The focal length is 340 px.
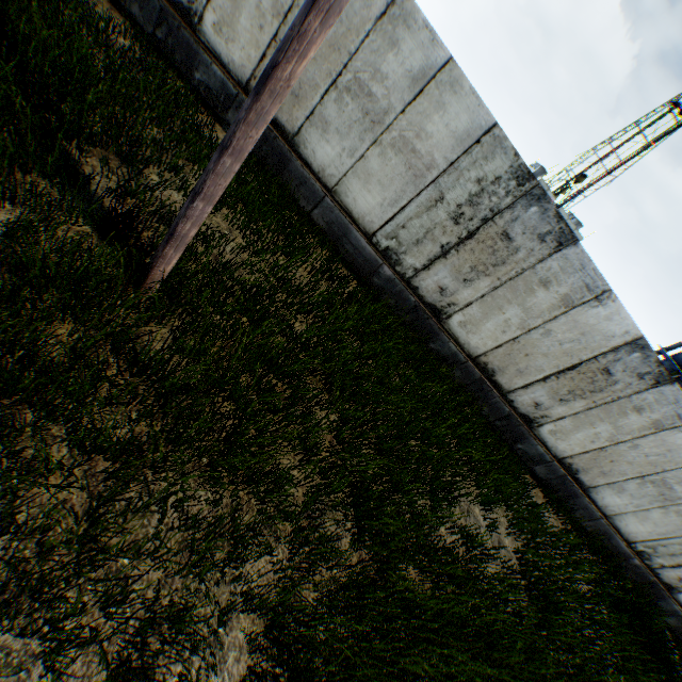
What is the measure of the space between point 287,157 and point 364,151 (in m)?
1.60

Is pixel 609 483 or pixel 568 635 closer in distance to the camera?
pixel 568 635

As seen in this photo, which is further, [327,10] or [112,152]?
[112,152]

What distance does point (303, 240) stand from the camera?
22.2 feet

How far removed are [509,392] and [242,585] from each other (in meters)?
7.10

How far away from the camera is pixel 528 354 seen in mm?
7520

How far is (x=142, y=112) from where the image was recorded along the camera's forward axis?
4.68 metres

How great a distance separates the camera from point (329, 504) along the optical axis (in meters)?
4.25

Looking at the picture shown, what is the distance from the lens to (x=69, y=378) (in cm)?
281

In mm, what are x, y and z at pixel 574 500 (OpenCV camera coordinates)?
(6340, 4318, 9242)

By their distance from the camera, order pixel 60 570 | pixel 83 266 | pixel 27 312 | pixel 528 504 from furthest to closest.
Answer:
pixel 528 504 > pixel 83 266 > pixel 27 312 > pixel 60 570

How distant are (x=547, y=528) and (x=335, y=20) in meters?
9.41

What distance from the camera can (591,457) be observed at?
841cm

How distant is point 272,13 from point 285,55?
5032 mm

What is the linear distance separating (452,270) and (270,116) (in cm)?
530

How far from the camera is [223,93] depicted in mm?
6582

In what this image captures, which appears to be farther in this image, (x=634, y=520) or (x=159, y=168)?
(x=634, y=520)

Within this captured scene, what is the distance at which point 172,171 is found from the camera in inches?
205

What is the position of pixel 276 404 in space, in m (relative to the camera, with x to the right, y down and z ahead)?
(-0.82, 0.81, 4.34)

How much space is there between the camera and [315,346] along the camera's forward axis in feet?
16.2

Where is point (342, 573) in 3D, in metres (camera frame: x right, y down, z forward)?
(0.02, 2.71, 3.97)

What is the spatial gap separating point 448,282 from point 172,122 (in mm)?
5804

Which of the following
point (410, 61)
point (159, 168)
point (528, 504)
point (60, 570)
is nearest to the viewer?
point (60, 570)
